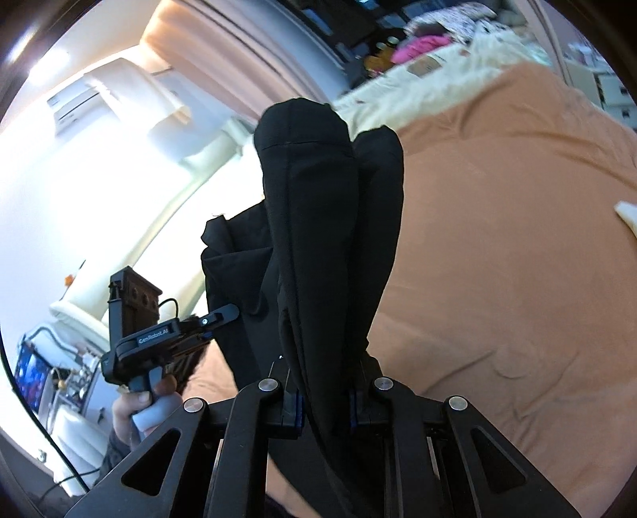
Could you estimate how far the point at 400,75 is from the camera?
102.9 cm

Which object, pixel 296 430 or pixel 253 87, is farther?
pixel 253 87

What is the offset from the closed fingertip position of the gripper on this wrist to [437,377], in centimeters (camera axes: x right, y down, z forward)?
(13.6, 8.7, 12.1)

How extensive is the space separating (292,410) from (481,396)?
0.24 m

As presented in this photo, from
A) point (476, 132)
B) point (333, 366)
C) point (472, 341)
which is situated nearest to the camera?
point (333, 366)

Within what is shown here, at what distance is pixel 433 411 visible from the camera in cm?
6.7

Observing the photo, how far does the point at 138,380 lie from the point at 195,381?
53.6 centimetres

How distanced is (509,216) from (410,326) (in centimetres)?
25.4

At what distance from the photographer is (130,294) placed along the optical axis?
211 mm

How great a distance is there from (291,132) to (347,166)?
0.83 inches

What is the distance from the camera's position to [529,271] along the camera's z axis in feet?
0.79

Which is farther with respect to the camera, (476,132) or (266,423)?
(476,132)

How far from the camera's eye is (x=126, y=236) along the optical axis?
97.6 cm

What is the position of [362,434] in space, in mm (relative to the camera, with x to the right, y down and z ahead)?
(14, 55, 70)

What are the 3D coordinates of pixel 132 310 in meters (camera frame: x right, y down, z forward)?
(-0.208, 0.040, 0.206)

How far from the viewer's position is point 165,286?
1050 millimetres

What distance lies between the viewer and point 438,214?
17.20 inches

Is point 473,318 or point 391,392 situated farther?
point 473,318

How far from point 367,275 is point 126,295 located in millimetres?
261

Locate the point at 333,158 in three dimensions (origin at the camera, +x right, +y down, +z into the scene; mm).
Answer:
(3, -36, 69)

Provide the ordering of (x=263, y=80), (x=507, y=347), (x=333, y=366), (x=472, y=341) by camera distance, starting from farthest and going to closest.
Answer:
(x=263, y=80), (x=472, y=341), (x=507, y=347), (x=333, y=366)

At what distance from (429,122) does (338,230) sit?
732 mm

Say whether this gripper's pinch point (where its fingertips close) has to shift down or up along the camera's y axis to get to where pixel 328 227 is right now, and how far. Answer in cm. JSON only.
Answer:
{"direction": "up", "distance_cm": 5.0}

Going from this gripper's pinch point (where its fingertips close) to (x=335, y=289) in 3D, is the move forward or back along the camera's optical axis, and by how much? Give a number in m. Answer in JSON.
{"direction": "back", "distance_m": 0.055}

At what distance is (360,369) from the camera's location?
89 millimetres

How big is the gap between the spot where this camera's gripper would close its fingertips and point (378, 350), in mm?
238

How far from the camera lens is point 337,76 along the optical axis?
59.85 inches
